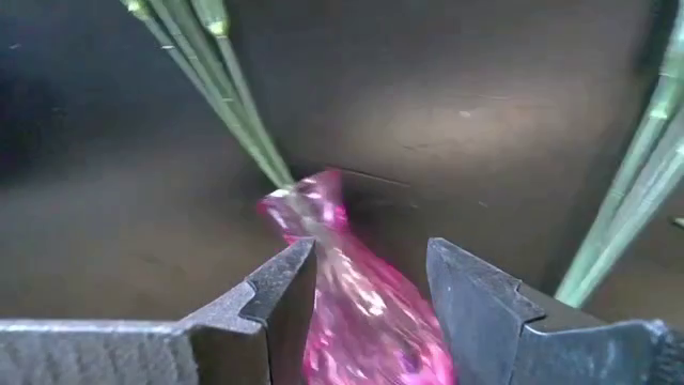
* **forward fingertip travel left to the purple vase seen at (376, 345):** 0.8in
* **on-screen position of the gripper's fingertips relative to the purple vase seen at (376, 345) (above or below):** above
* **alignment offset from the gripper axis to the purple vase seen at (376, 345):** right: 0.1in / down: 2.2in
